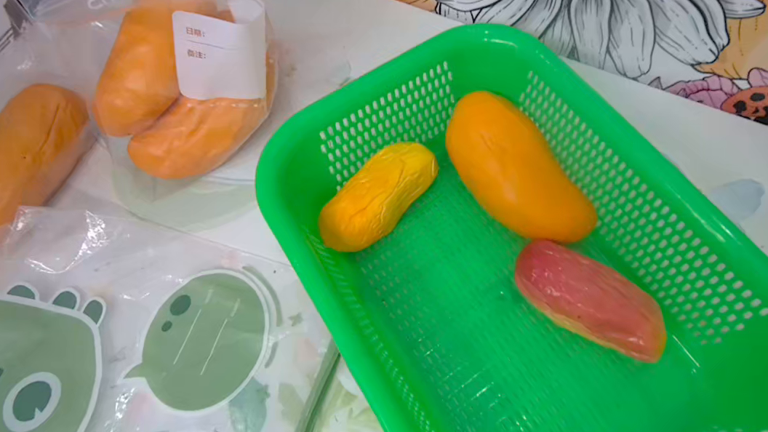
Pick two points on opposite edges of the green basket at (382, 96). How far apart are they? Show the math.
Physical span ≈ 26.0 cm
Edge pixels: (380, 422), (737, 226)
Apparent span = √((737 - 380)² + (422 - 226)²) = 407 px
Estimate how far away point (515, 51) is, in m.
0.411
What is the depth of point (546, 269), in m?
0.372
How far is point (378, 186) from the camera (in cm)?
41.2
